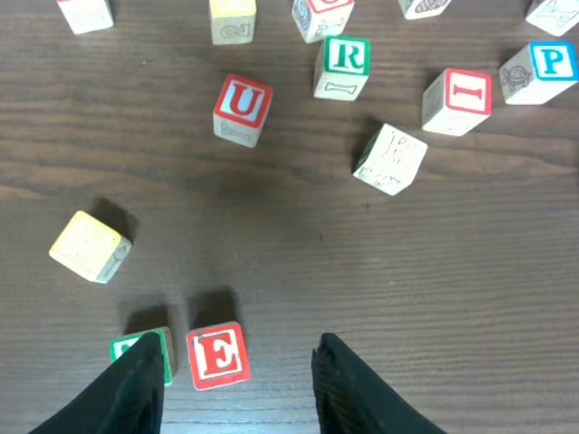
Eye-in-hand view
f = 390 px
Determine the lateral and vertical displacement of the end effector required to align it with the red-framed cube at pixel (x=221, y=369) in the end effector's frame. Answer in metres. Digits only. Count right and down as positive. [-0.007, 0.090]
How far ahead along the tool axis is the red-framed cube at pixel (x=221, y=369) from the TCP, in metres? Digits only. 0.079
